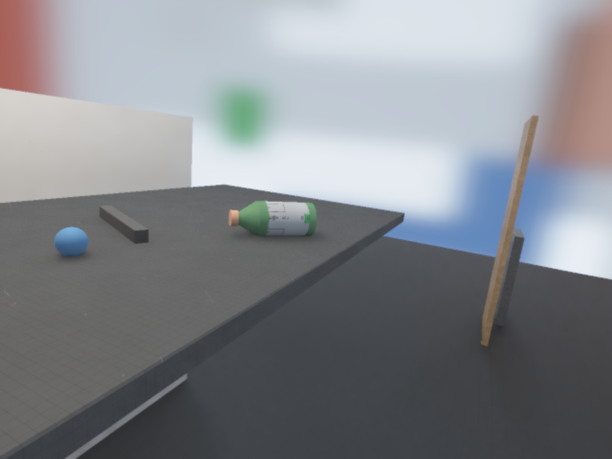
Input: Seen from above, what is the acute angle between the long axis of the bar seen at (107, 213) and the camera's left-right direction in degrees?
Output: 48°
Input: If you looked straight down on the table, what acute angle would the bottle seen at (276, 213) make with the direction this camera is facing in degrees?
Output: 68°
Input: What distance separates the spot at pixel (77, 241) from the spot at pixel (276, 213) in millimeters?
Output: 321 millimeters
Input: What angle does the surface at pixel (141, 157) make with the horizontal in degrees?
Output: 90°
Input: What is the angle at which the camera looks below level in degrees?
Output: 13°
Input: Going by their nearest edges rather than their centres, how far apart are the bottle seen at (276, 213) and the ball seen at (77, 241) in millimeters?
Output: 233 millimeters
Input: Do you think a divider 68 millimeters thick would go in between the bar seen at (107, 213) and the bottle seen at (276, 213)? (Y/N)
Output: Y
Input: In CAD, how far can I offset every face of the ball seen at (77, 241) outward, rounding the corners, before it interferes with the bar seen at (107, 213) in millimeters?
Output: 74 millimeters
